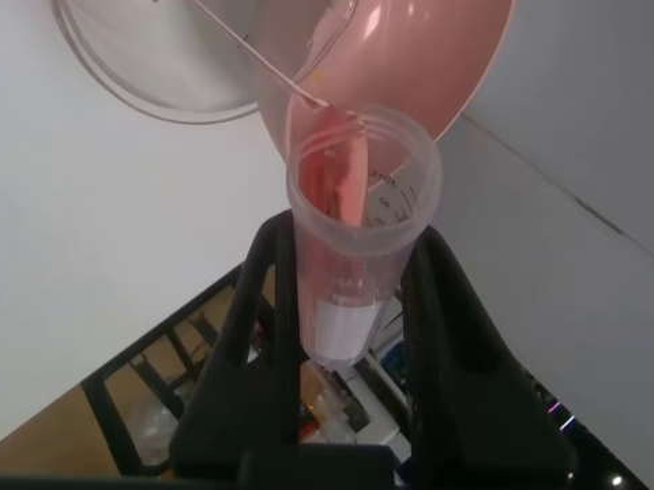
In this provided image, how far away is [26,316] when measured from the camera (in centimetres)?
26.9

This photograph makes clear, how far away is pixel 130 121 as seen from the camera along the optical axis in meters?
0.221

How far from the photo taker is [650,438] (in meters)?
0.452

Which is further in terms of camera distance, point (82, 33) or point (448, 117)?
point (448, 117)

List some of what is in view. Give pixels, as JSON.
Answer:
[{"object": "red-pigment tube", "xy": [353, 217]}]

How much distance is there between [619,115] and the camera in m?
0.301

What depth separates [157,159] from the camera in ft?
0.818

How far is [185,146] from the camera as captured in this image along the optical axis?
0.256m

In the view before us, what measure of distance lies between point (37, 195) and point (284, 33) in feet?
0.482

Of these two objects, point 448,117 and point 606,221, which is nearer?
point 448,117

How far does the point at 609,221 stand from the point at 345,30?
26.9 centimetres

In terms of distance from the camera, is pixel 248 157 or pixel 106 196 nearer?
pixel 106 196

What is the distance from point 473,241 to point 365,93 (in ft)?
1.078

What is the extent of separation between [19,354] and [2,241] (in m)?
0.109

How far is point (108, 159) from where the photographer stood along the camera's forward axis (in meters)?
0.228

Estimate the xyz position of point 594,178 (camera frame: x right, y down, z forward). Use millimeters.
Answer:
(210, -52, 354)

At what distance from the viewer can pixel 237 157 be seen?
0.291 metres

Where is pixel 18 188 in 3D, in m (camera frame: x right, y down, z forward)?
(-0.149, -0.027, 0.207)
